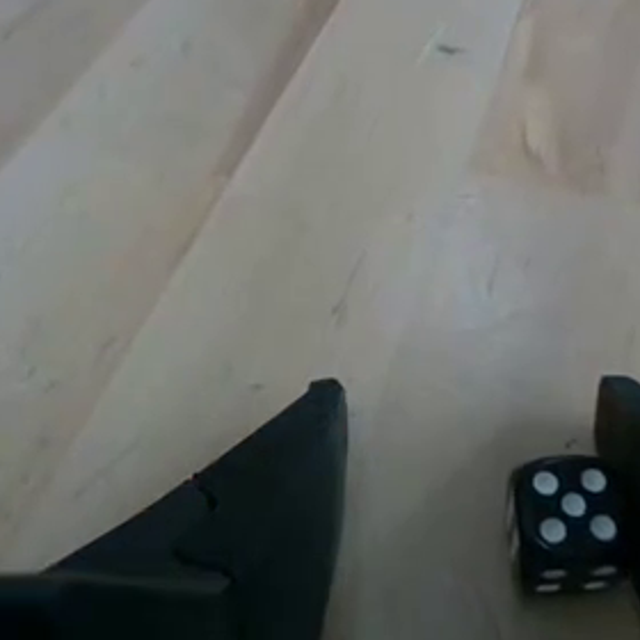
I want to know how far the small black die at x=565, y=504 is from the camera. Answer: It's 9.4 cm away.
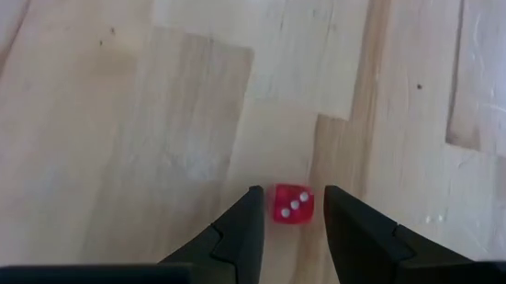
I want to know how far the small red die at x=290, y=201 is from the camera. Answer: It's 10.8 cm away.
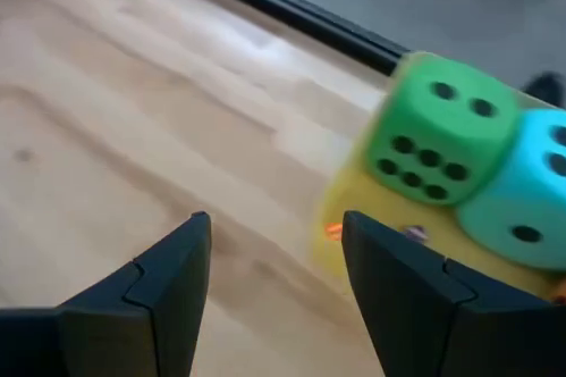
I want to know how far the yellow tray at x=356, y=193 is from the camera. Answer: It's 29.9 cm away.
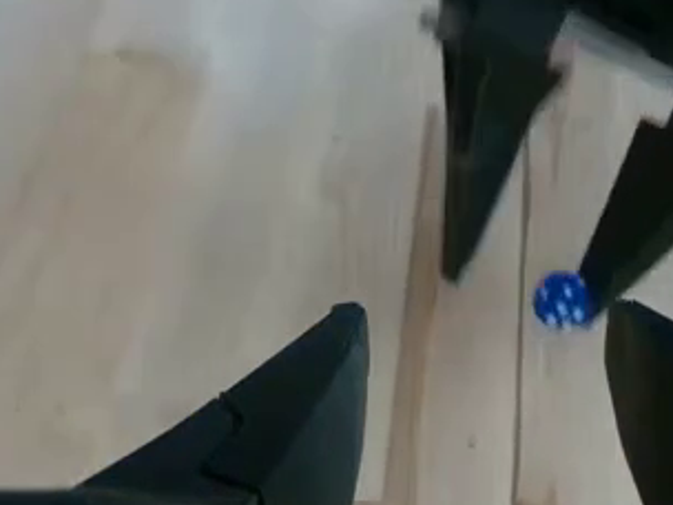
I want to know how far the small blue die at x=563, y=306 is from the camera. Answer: It's 23.1 cm away.
